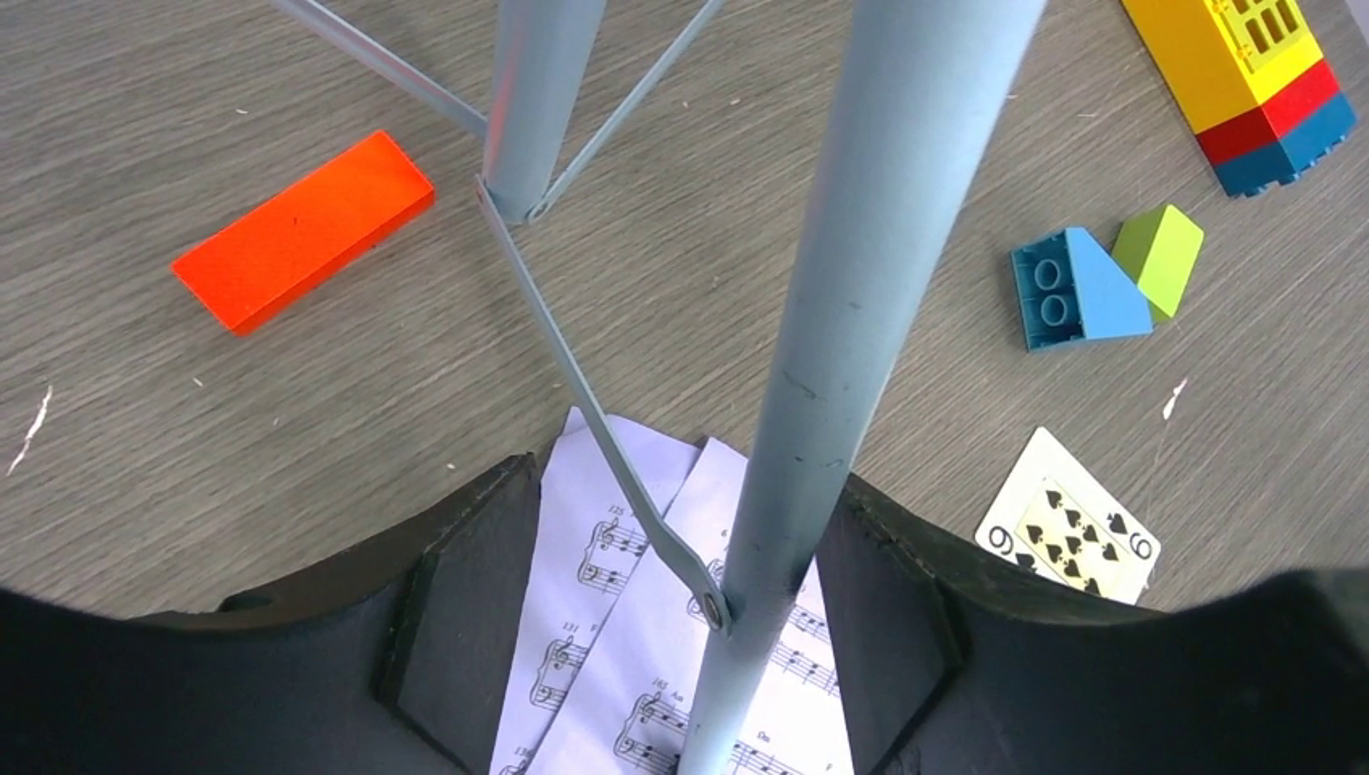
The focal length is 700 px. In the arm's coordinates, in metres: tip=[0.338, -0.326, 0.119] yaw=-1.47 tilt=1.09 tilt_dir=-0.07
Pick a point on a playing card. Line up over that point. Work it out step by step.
Playing card: at (1058, 528)
Spot straight below the gripper: (669, 475)
Error right in the picture ≈ 0.209 m
Error up in the picture ≈ -0.012 m
Picture right, in the arm's axes = (cos(yaw), sin(yaw)) = (cos(-1.47), sin(-1.47)) = (0.101, -0.995)
Picture up, in the arm's axes = (-sin(yaw), cos(yaw)) = (0.995, 0.101)
Move = error right × picture right + error up × picture up = 0.209 × (0.101, -0.995) + (-0.012) × (0.995, 0.101) = (0.009, -0.209) m
Target = tip + move = (0.338, -0.326) + (0.009, -0.209) = (0.347, -0.535) m
Length of the move = √(0.009² + (-0.209)²) = 0.209 m
Lined up already (within 0.02 m)? 0.209 ≥ 0.02, so no
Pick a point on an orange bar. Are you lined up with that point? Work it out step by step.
Orange bar: at (259, 265)
Spot straight below the gripper: (669, 475)
Error right in the picture ≈ -0.104 m
Error up in the picture ≈ 0.065 m
Picture right, in the arm's axes = (cos(yaw), sin(yaw)) = (cos(-1.47), sin(-1.47)) = (0.101, -0.995)
Picture up, in the arm's axes = (-sin(yaw), cos(yaw)) = (0.995, 0.101)
Move = error right × picture right + error up × picture up = -0.104 × (0.101, -0.995) + 0.065 × (0.995, 0.101) = (0.054, 0.110) m
Target = tip + move = (0.338, -0.326) + (0.054, 0.110) = (0.392, -0.216) m
Length of the move = √(0.054² + 0.110²) = 0.123 m
Lined up (within 0.02 m)? 0.123 ≥ 0.02, so no
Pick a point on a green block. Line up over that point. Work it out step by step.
Green block: at (1156, 246)
Spot straight below the gripper: (669, 475)
Error right in the picture ≈ 0.251 m
Error up in the picture ≈ 0.112 m
Picture right, in the arm's axes = (cos(yaw), sin(yaw)) = (cos(-1.47), sin(-1.47)) = (0.101, -0.995)
Picture up, in the arm's axes = (-sin(yaw), cos(yaw)) = (0.995, 0.101)
Move = error right × picture right + error up × picture up = 0.251 × (0.101, -0.995) + 0.112 × (0.995, 0.101) = (0.137, -0.238) m
Target = tip + move = (0.338, -0.326) + (0.137, -0.238) = (0.475, -0.564) m
Length of the move = √(0.137² + (-0.238)²) = 0.275 m
Lined up already (within 0.02 m)? 0.275 ≥ 0.02, so no
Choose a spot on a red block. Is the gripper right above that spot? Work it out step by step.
Red block: at (1261, 125)
Spot straight below the gripper: (669, 475)
Error right in the picture ≈ 0.322 m
Error up in the picture ≈ 0.183 m
Picture right, in the arm's axes = (cos(yaw), sin(yaw)) = (cos(-1.47), sin(-1.47)) = (0.101, -0.995)
Picture up, in the arm's axes = (-sin(yaw), cos(yaw)) = (0.995, 0.101)
Move = error right × picture right + error up × picture up = 0.322 × (0.101, -0.995) + 0.183 × (0.995, 0.101) = (0.215, -0.302) m
Target = tip + move = (0.338, -0.326) + (0.215, -0.302) = (0.553, -0.628) m
Length of the move = √(0.215² + (-0.302)²) = 0.371 m
Lined up (within 0.02 m)? 0.371 ≥ 0.02, so no
